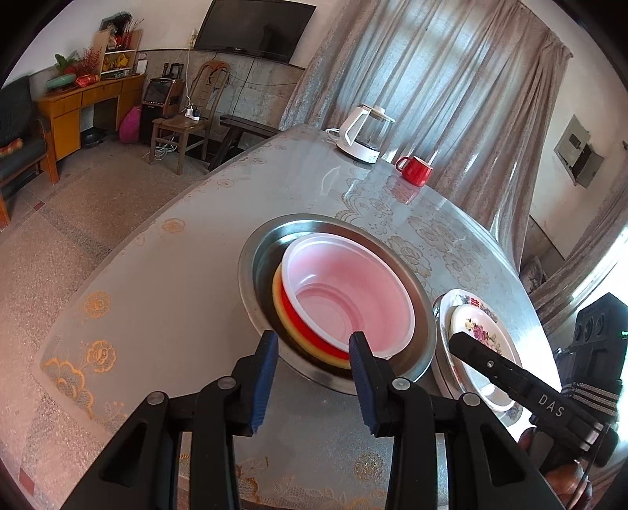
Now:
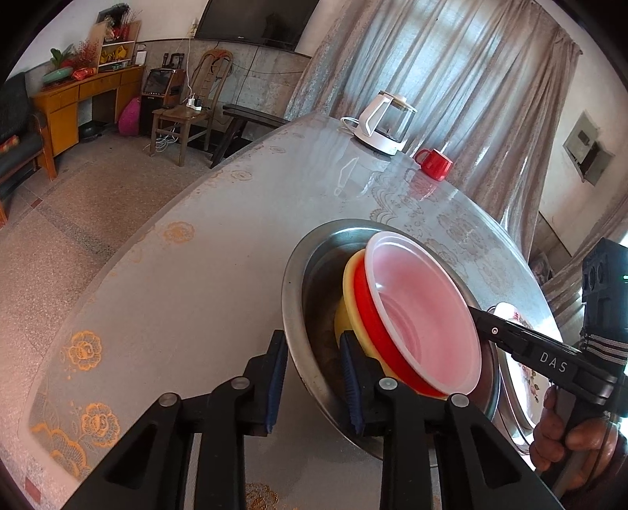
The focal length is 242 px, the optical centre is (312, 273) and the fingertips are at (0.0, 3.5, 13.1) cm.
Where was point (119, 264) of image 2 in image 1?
[125, 248]
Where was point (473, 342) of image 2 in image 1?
[410, 318]
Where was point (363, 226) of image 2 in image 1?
[308, 219]
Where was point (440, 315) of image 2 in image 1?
[381, 299]
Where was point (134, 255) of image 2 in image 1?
[138, 240]
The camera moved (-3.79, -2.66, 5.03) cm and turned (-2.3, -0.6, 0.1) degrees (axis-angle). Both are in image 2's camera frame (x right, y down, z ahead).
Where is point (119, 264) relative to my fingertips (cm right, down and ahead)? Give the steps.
Match in image 1: (125, 248)
Lens distortion: too large to triangulate
Depth ≈ 13.5 cm
Right of the camera ≈ -14.1 cm
Down from the camera ≈ -0.7 cm
From the fingertips = (right, down, depth) − fingertips = (-14.1, -0.7, 13.5) − (0.0, 3.5, 13.1) = (-14.1, -4.2, 0.4) cm
Would closing now pinch that exact spot? no
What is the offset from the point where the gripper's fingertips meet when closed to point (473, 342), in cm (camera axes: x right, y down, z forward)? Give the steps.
Match in image 1: (410, 318)
Lens distortion: too large to triangulate
Depth ≈ 13.7 cm
Right of the camera ≈ 11.4 cm
Down from the camera ≈ 4.8 cm
From the fingertips = (right, down, depth) − fingertips = (11.4, 4.8, 13.7) − (0.0, 3.5, 13.1) = (11.4, 1.3, 0.6) cm
Would closing now pinch that exact spot? no
